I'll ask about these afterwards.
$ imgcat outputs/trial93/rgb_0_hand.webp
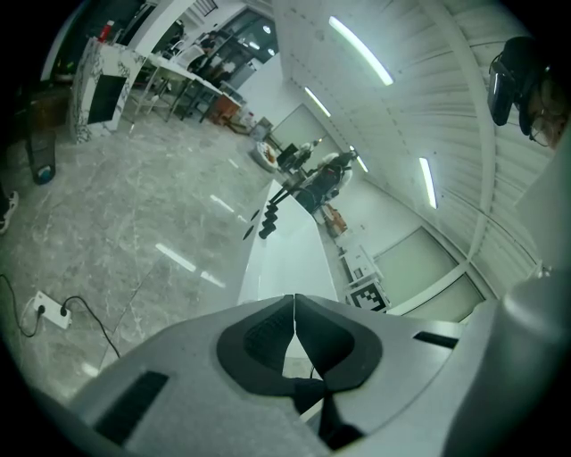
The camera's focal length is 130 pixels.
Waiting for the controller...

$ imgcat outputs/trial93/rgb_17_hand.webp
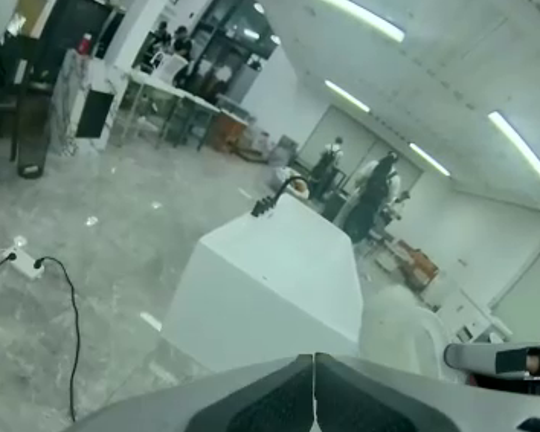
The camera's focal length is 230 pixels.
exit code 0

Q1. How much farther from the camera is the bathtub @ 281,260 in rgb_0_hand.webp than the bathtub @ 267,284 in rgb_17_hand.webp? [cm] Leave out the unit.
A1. 64.4

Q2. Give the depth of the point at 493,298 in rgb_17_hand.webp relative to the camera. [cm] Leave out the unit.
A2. 246.3

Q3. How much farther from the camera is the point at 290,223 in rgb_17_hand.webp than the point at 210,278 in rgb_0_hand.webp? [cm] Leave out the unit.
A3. 62.2

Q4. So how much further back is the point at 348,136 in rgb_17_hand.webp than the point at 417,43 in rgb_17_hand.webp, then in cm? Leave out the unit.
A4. 419.2

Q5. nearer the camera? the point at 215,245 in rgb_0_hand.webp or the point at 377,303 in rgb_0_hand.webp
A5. point at 377,303 in rgb_0_hand.webp

